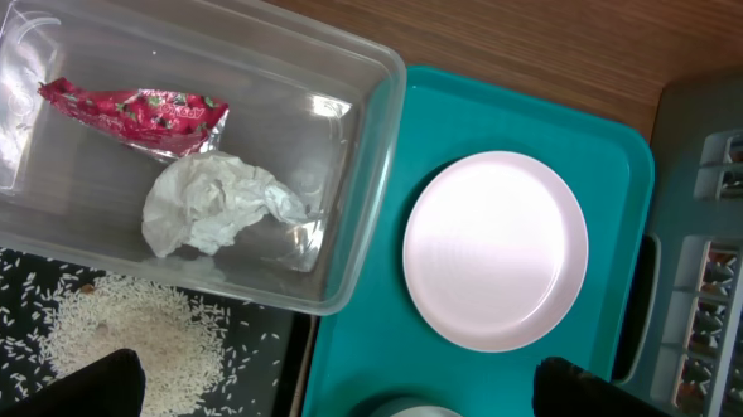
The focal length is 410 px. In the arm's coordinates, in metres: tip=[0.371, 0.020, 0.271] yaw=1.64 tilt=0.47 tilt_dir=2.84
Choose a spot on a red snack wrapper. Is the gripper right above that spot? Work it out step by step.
Red snack wrapper: pixel (167, 121)
Spot straight below the gripper: (283, 260)
Error right in the picture ≈ -0.093 m
Error up in the picture ≈ 0.114 m
Picture right, in the arm's axes = (cos(yaw), sin(yaw)) = (cos(1.64), sin(1.64)) = (-0.069, 0.998)
Picture up, in the arm's axes = (-sin(yaw), cos(yaw)) = (-0.998, -0.069)
Move = error right × picture right + error up × picture up = -0.093 × (-0.069, 0.998) + 0.114 × (-0.998, -0.069) = (-0.107, -0.101) m
New position = tip + move = (0.371, 0.020) + (-0.107, -0.101) = (0.264, -0.081) m
Length of the move = √((-0.107)² + (-0.101)²) = 0.147 m
Lined up (within 0.02 m)? 0.147 ≥ 0.02, so no
